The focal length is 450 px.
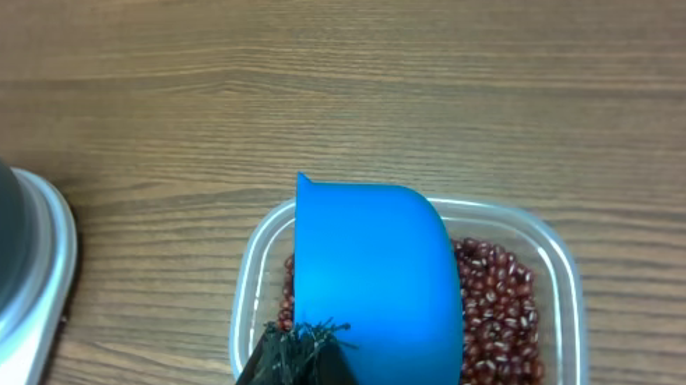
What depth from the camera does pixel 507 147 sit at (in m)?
0.307

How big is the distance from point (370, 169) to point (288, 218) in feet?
0.312

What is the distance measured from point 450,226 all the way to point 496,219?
0.96 inches

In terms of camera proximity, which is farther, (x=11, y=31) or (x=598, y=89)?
(x=11, y=31)

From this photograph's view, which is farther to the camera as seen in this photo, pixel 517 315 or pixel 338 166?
pixel 338 166

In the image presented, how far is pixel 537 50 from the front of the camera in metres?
0.329

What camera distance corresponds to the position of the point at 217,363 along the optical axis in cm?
28.3

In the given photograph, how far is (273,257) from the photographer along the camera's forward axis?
0.239 m

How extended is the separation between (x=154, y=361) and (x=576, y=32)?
14.47 inches

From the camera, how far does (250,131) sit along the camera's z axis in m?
0.340

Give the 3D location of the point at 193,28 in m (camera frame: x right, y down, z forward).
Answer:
(-0.131, -0.143, 0.385)

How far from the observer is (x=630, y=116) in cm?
30.3

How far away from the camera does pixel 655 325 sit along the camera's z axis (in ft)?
0.851

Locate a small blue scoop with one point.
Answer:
(377, 296)

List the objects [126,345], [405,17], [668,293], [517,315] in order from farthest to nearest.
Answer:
1. [405,17]
2. [126,345]
3. [668,293]
4. [517,315]

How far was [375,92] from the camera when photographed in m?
0.336

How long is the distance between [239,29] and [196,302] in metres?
0.226

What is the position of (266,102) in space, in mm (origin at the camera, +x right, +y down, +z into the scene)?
(-60, -70, 347)
